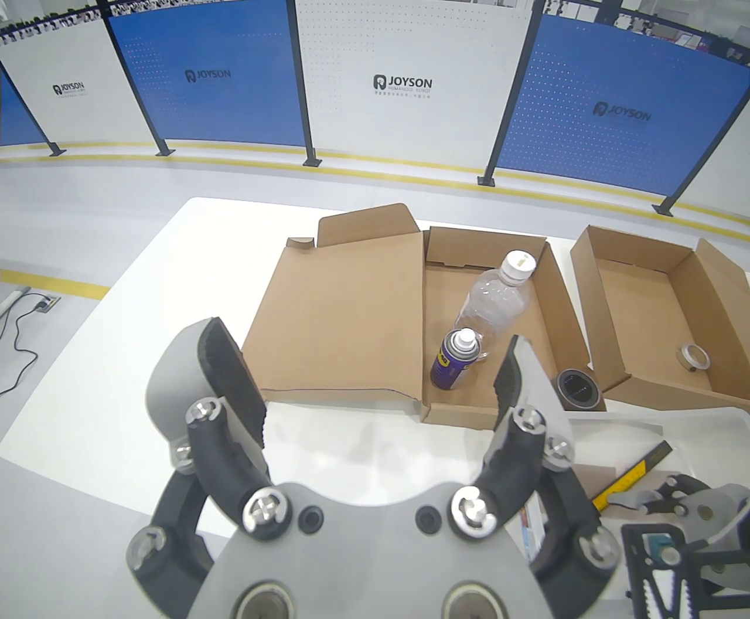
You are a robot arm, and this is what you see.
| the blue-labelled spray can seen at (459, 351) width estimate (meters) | 0.038 |
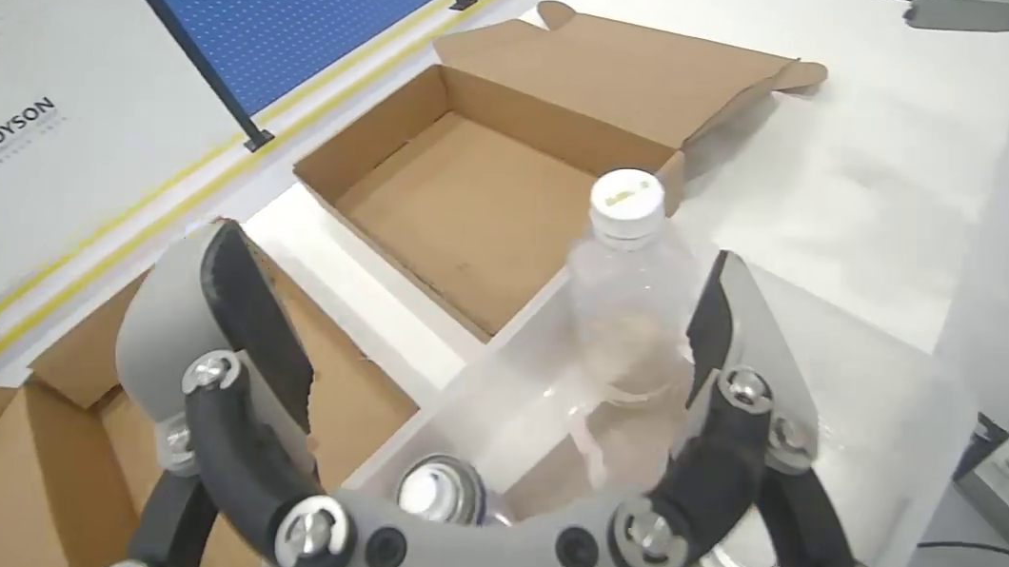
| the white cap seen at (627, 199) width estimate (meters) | 0.033 |
